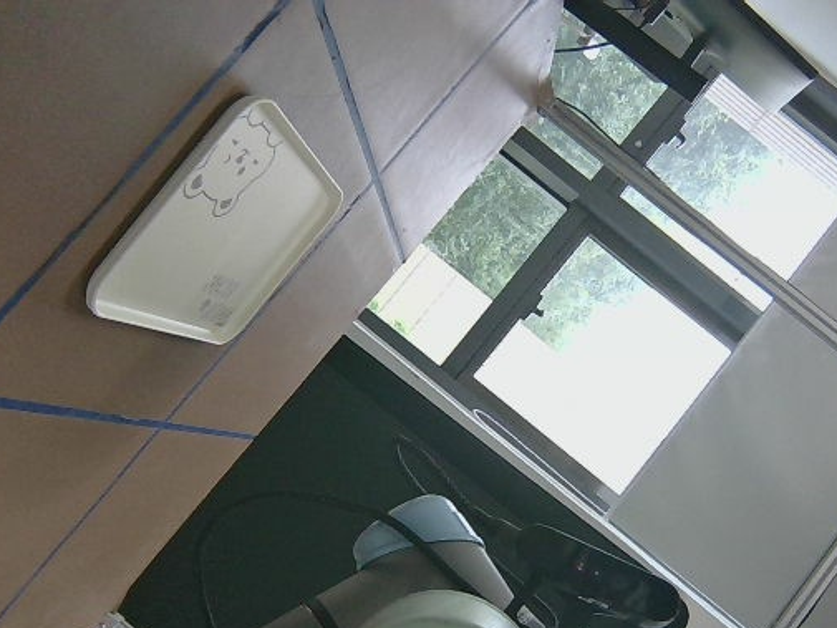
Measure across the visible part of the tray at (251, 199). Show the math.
Actual span ≈ 22.3 cm
Edges: (145, 327), (300, 139)
Span in the image = sqrt((300 - 145)^2 + (327 - 139)^2) = 244 px
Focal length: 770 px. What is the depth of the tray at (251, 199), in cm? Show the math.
Distance = focal length * actual span / span in the image = 770 * 22.3 / 244 = 70.4 cm
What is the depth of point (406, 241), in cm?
130.0
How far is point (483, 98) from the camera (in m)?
1.117
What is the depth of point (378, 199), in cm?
103.2
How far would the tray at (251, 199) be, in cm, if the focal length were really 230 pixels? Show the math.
Distance = focal length * actual span / span in the image = 230 * 22.3 / 244 = 21.0 cm
